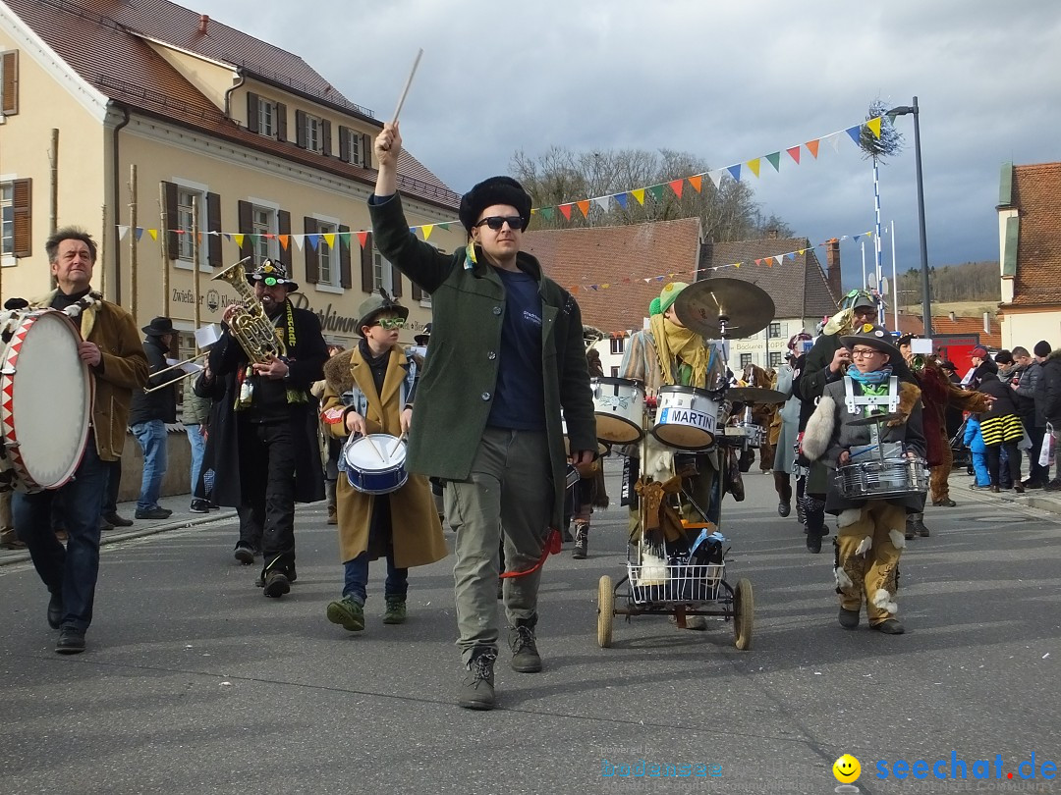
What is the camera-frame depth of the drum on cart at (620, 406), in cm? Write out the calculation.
Edges: (618, 377), (618, 445)
Real size across the view: about 34.0 cm
Size in the image = 445 - 377 = 68 px
Focal length: about 1220 px
Depth = focal length * real size / size in the image = 1220 * 34.0 / 68 = 610.0 cm
